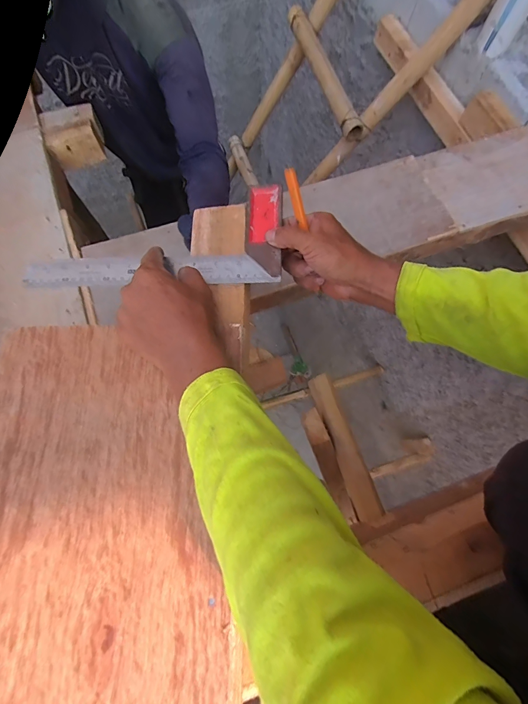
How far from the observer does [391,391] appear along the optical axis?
191.9 cm

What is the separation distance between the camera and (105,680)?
0.259 m

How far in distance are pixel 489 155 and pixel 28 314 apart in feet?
3.298

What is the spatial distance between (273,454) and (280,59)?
2.261 m

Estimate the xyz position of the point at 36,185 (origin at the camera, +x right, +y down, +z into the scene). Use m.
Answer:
(-0.464, -0.339, 0.673)

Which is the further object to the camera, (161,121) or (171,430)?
(161,121)

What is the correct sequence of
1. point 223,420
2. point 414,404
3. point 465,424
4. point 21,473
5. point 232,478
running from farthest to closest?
point 414,404
point 465,424
point 21,473
point 223,420
point 232,478

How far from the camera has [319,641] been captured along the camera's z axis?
142 millimetres

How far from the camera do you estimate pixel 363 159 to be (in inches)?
52.93

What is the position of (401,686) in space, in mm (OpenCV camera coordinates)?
(53, 130, 129)

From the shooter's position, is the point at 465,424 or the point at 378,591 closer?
the point at 378,591

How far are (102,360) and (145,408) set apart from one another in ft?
0.233

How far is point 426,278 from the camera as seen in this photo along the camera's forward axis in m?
0.312

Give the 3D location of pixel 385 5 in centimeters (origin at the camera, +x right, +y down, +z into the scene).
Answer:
(36.6, -104.9, 100.0)

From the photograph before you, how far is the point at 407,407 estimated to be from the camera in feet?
5.927

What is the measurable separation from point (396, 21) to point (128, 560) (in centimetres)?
141.3

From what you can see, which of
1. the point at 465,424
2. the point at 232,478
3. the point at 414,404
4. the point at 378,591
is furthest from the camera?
the point at 414,404

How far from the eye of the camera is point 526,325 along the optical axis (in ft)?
0.898

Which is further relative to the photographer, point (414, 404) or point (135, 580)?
point (414, 404)

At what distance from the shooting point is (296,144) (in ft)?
6.303

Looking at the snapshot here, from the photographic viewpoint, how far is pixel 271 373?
24.84 inches

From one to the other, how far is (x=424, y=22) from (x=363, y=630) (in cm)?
137.0

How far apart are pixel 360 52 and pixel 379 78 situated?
158 millimetres
